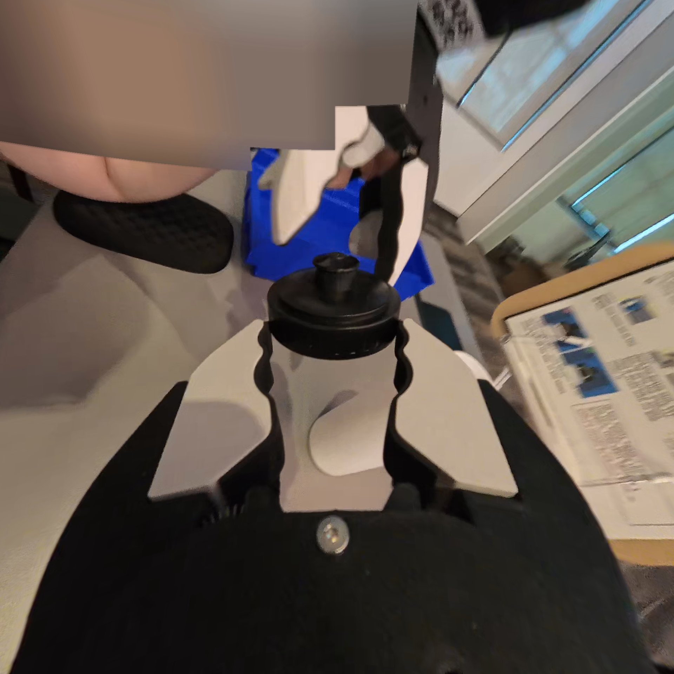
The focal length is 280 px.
**So how far away from us is the black chair armrest located at 142,230 in this picture?**
Somewhere near 13.3 inches.

**Which of these two is further from the camera: the wood-edged table located at 642,553, the black lid located at 331,317?**
The farther one is the wood-edged table.

**At what distance from the camera does the surface at 1,377 appear?**
Roughly 9.0 inches.

**The black lid located at 331,317 from the black chair armrest located at 142,230, distance?**
Roughly 13.4 inches in a straight line.

**The surface at 424,623 or the surface at 268,405, farther from camera?**
the surface at 268,405

**Please verify whether the lens is less than 20 inches from the surface at 520,357. Yes or no?**
yes

